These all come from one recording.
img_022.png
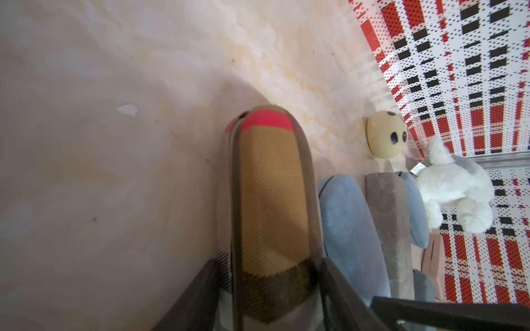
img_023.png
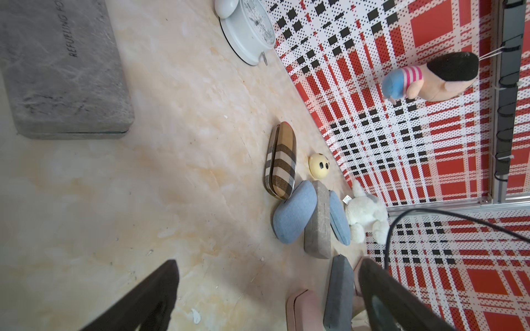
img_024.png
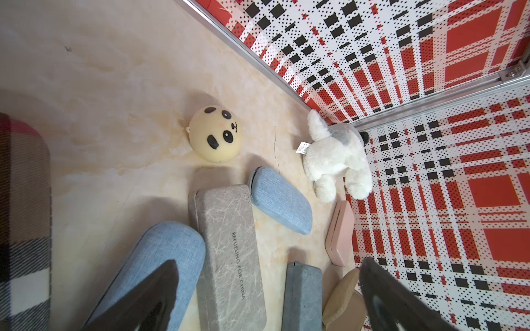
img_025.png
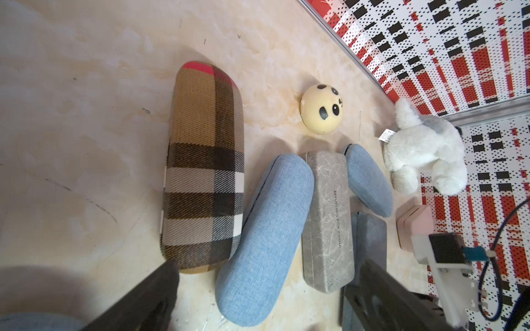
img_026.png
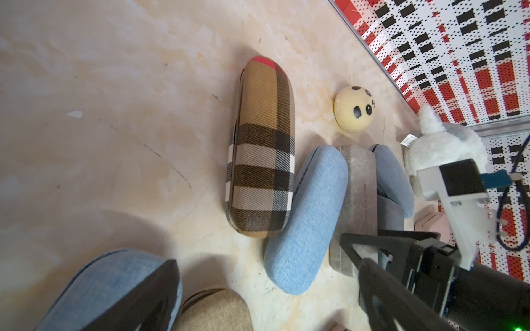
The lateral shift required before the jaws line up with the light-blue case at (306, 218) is 3.9 cm right.
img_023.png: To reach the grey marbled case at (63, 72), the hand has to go left.
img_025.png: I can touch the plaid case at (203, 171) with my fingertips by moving 4.7 cm left, 2.1 cm up and 5.7 cm forward.
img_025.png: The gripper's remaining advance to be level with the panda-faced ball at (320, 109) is 19.0 cm.
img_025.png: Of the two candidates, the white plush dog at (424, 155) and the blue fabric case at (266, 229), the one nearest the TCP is the blue fabric case.
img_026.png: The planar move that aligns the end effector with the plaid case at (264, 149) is 0.3 cm left and 2.7 cm up.
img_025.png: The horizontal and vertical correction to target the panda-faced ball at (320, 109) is 7.1 cm right and 3.7 cm up.
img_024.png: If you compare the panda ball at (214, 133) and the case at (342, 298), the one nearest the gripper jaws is the panda ball.
